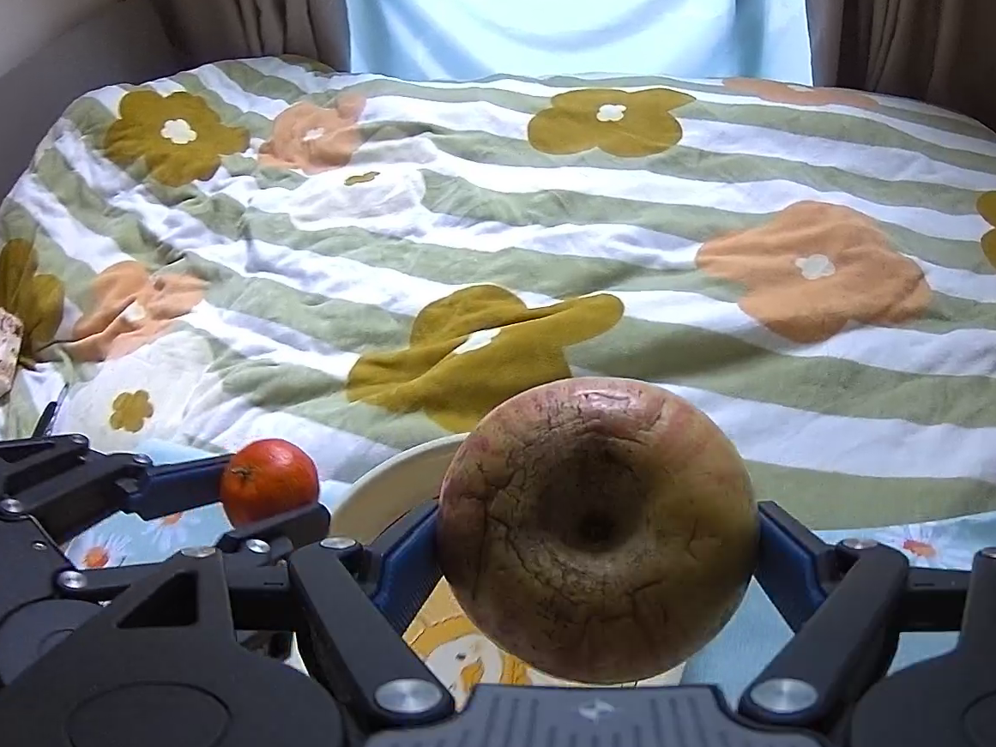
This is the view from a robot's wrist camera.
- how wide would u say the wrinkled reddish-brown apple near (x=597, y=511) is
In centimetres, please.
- 6.1 centimetres.
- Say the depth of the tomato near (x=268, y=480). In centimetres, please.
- 20.2 centimetres.
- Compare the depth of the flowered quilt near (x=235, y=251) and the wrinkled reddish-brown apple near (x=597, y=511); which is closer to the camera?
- The wrinkled reddish-brown apple.
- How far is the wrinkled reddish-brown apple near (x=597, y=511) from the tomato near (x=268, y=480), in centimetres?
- 14.5 centimetres.
